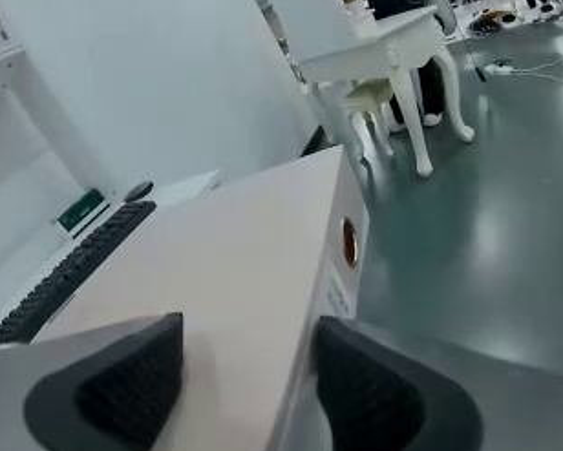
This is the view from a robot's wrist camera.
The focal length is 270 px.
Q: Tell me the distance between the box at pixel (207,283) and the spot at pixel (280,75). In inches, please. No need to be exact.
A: I'd say 84 inches.
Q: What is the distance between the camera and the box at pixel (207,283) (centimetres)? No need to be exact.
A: That's 12 centimetres.
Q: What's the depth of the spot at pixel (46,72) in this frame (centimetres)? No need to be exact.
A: Its depth is about 49 centimetres.
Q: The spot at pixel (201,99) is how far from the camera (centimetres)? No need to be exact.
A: Approximately 123 centimetres.
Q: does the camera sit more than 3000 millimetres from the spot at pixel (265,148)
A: No
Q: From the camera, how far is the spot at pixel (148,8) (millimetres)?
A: 959 millimetres or so.
